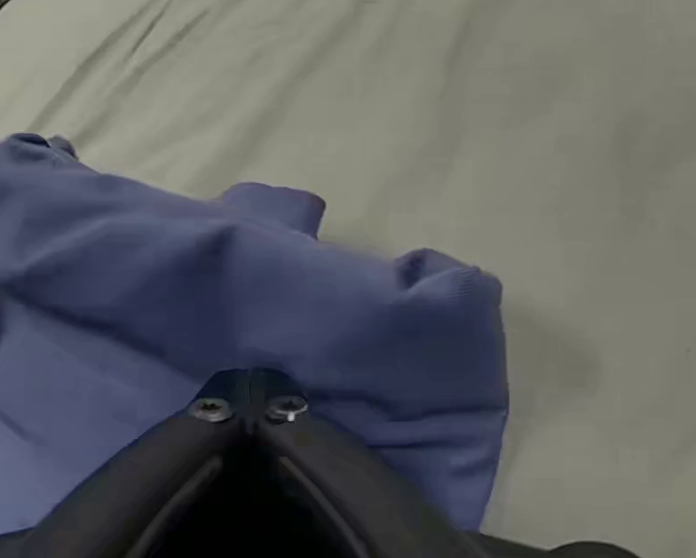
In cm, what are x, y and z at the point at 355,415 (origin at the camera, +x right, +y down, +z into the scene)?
(0.2, 2.8, 10.2)

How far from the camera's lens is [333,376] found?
100 millimetres

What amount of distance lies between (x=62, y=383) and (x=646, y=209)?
162 millimetres

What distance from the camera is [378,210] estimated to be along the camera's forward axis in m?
0.156

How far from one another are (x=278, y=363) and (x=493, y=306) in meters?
0.045

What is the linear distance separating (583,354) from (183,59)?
25.8 centimetres

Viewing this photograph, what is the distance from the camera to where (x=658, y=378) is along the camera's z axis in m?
0.102

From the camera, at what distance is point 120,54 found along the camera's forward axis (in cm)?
30.7

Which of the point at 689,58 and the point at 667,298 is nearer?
the point at 667,298

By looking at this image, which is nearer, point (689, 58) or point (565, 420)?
point (565, 420)

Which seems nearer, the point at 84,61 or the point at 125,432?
the point at 125,432

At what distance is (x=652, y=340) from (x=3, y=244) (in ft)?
0.617

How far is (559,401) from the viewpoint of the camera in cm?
10.9

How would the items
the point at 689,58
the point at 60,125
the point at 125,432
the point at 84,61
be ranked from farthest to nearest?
1. the point at 84,61
2. the point at 60,125
3. the point at 689,58
4. the point at 125,432

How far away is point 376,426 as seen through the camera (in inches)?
3.94

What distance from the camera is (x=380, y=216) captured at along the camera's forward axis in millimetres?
155

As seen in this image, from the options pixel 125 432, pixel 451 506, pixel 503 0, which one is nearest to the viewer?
pixel 451 506

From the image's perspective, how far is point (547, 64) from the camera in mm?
159

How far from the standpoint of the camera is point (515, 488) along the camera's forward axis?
0.103 metres

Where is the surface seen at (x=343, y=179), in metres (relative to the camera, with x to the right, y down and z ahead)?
(-0.001, -0.033, 0.168)

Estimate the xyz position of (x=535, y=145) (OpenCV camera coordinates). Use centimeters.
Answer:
(5.9, -3.8, 14.6)

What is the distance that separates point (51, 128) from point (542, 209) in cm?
30.4

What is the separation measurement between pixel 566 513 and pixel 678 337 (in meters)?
0.046
